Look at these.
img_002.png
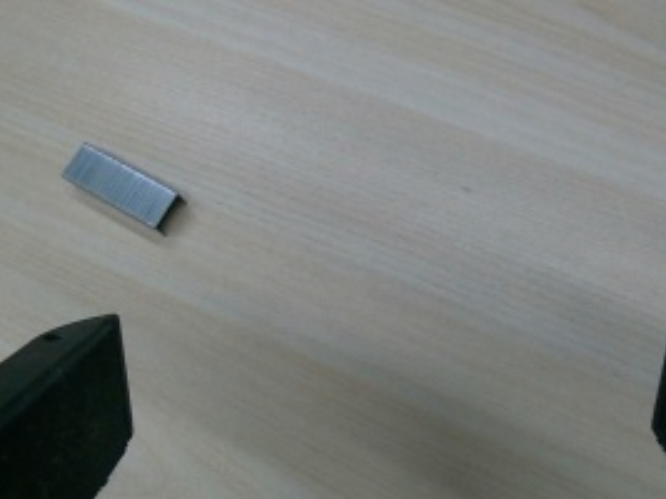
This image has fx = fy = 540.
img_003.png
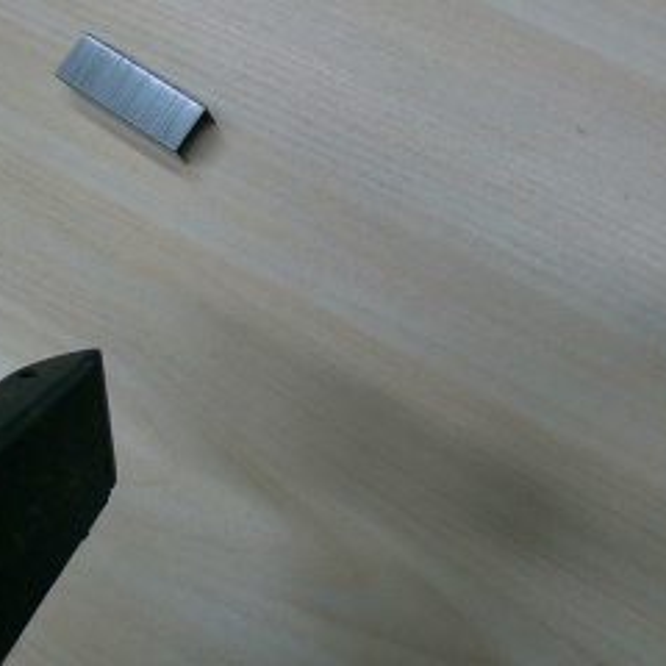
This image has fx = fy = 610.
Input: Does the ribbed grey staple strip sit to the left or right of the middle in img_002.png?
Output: left
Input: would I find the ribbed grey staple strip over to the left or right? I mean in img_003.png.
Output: left
